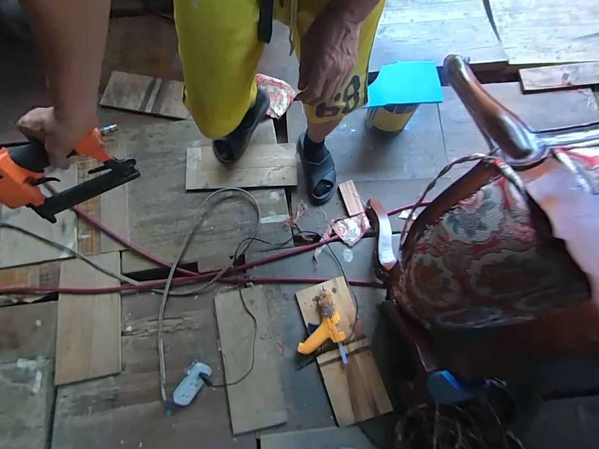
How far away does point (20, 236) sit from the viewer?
103.7 cm

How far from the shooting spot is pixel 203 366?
0.89 meters

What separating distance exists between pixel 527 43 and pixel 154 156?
1591 mm

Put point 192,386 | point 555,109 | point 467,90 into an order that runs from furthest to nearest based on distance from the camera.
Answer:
point 555,109, point 192,386, point 467,90

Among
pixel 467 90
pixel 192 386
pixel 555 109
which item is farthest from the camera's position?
pixel 555 109

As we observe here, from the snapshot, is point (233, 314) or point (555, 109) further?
point (555, 109)

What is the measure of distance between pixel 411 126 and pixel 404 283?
2.355 ft

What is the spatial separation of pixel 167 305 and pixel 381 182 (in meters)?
0.88

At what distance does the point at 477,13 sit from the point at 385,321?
4.593 feet

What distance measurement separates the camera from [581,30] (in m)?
1.25

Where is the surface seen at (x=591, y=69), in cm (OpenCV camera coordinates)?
(119.8, -63.6, 116.9)

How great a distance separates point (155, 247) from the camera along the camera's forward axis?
102.0 cm

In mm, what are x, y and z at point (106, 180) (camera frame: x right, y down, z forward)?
(-383, -87, 566)

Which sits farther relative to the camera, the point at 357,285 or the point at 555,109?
the point at 555,109

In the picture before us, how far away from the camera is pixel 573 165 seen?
0.41m

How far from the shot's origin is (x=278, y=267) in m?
0.99

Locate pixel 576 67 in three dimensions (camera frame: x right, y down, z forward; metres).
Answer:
(1.136, -0.645, 1.165)

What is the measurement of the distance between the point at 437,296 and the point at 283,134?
2.670ft

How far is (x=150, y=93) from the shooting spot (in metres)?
1.17

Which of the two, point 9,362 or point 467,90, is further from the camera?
point 9,362

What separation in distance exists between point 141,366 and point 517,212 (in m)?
1.08

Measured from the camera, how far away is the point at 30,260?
3.357ft

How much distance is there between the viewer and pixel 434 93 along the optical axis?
909 mm
